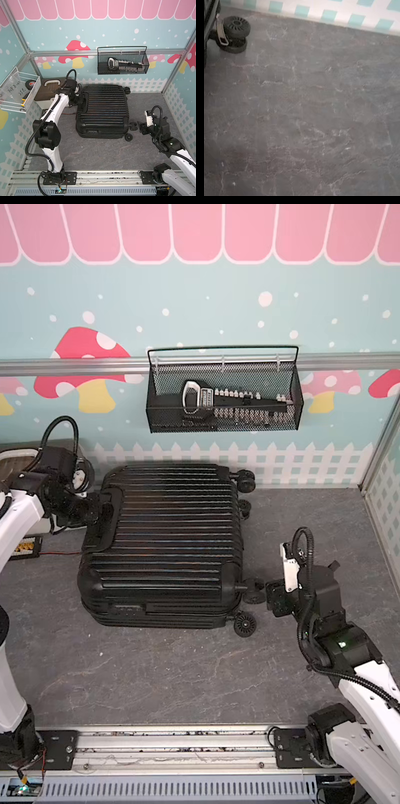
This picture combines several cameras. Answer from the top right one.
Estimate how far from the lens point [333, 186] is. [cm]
34.4 centimetres

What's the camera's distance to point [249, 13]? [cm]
53.0 centimetres

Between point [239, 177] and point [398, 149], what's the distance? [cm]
24.6 centimetres

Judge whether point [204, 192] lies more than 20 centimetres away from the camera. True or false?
true

